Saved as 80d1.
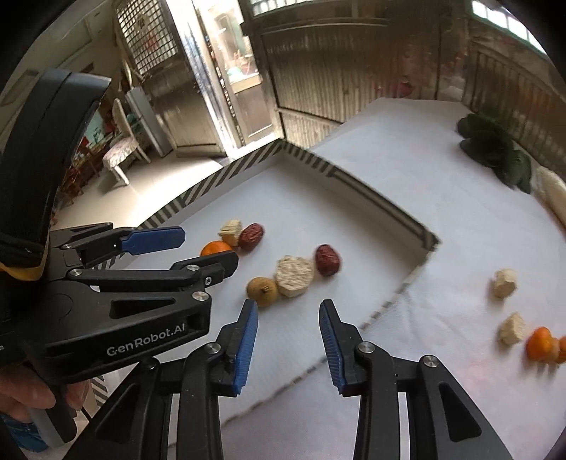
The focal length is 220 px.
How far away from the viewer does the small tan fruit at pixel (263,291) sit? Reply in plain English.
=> The small tan fruit at pixel (263,291) has a depth from the camera of 6.3 inches.
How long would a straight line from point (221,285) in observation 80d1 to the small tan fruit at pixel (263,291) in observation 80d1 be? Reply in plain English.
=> From point (221,285) in observation 80d1 to the small tan fruit at pixel (263,291) in observation 80d1 it is 2.0 inches.
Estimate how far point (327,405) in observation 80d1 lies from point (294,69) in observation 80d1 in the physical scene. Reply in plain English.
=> Going straight from point (294,69) in observation 80d1 to point (327,405) in observation 80d1 covers 39.0 inches.
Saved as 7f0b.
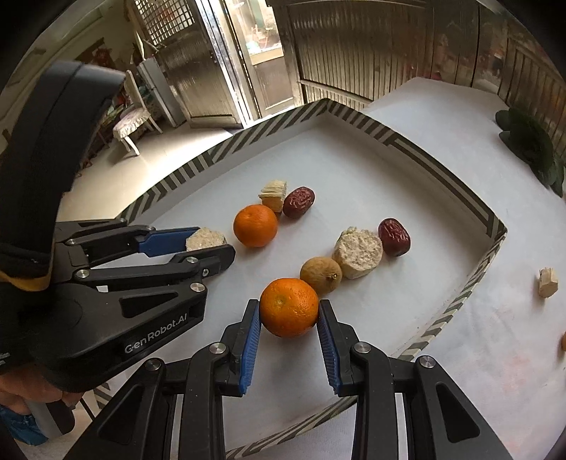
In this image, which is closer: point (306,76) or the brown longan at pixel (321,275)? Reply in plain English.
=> Point (306,76) and the brown longan at pixel (321,275) differ in depth, and the closer of them is the brown longan at pixel (321,275).
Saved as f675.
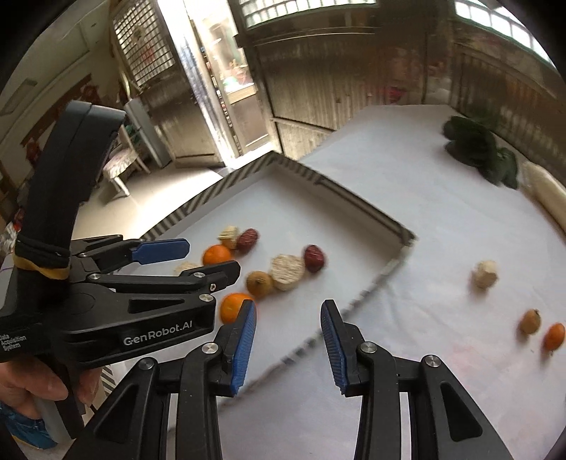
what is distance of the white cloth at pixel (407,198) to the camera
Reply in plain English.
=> The white cloth at pixel (407,198) is at a depth of 9.2 inches.
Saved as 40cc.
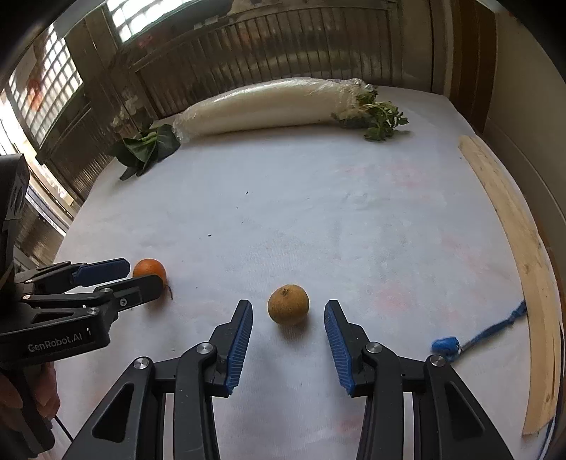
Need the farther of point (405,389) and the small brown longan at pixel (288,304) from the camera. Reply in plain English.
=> In terms of distance to the camera, between point (405,389) and the small brown longan at pixel (288,304) the larger belongs to the small brown longan at pixel (288,304).
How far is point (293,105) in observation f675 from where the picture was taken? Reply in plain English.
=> The distance between the lens and point (293,105) in observation f675 is 31.9 inches.
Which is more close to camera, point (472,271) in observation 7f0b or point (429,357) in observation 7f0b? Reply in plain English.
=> Of point (429,357) in observation 7f0b and point (472,271) in observation 7f0b, the one nearer the lens is point (429,357) in observation 7f0b.
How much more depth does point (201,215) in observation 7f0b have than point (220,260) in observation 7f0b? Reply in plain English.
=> Compared with point (220,260) in observation 7f0b, point (201,215) in observation 7f0b is farther from the lens by 1.8 inches.
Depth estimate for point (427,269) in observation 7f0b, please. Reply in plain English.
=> The camera sees point (427,269) in observation 7f0b at a depth of 5.1 inches.
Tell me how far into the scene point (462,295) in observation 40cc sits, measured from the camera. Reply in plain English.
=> From the look of it, point (462,295) in observation 40cc is 4.4 inches from the camera.
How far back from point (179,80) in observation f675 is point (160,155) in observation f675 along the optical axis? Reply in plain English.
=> The range offset of point (160,155) in observation f675 beyond point (179,80) in observation f675 is 37.1 inches.
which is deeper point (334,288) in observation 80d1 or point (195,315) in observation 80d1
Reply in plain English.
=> Between point (334,288) in observation 80d1 and point (195,315) in observation 80d1, the object deeper in the scene is point (334,288) in observation 80d1.
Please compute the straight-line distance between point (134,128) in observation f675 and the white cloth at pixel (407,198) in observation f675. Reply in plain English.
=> distance from point (134,128) in observation f675 to the white cloth at pixel (407,198) in observation f675 is roughly 109.7 inches
